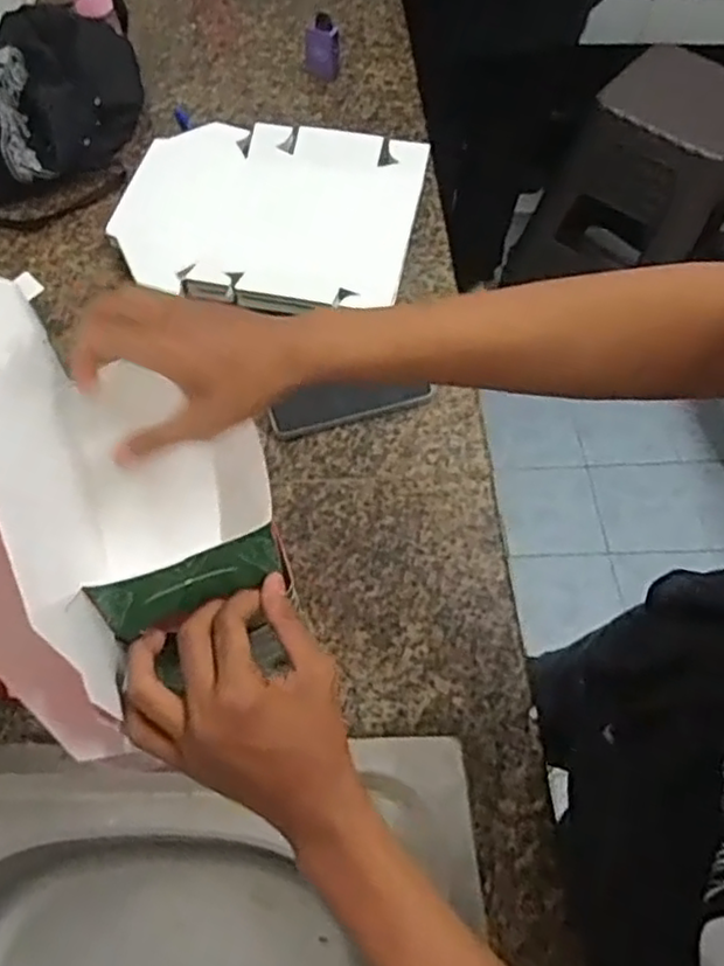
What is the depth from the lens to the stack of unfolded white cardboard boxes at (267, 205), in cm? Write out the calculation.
Edge pixels: (117, 203), (412, 232)
Actual size parallel to the image plane ≈ 36.1 cm
Apparent size = √((412 − 117)² + (232 − 203)²) = 296 px
Focal length ≈ 760 px
Depth = focal length × actual size ÷ apparent size = 760 × 36.1 ÷ 296 = 92.7 cm
